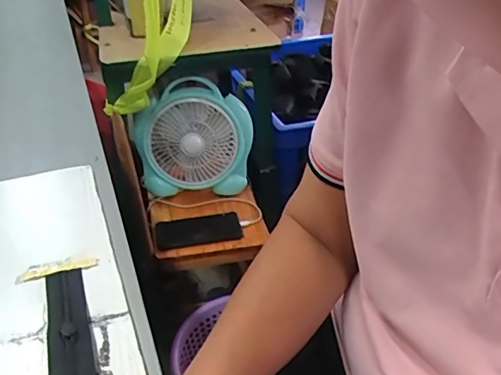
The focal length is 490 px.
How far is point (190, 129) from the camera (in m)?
0.989
